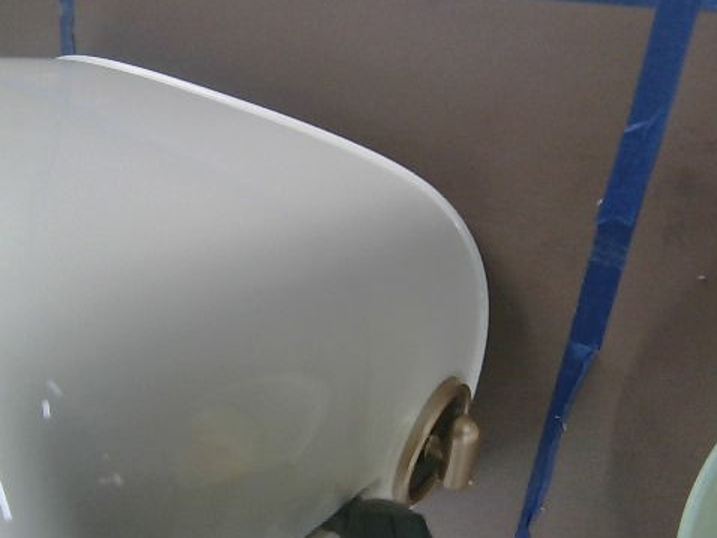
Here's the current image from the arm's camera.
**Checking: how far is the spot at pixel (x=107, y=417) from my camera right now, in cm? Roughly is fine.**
11 centimeters

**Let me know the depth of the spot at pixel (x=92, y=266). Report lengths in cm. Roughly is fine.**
12 centimeters

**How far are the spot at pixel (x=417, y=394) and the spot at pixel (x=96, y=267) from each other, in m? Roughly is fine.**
0.09 meters

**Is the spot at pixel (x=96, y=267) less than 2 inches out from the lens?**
no

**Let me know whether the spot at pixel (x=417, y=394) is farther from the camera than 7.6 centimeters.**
yes

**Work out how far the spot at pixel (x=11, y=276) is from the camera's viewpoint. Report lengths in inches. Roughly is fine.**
5 inches

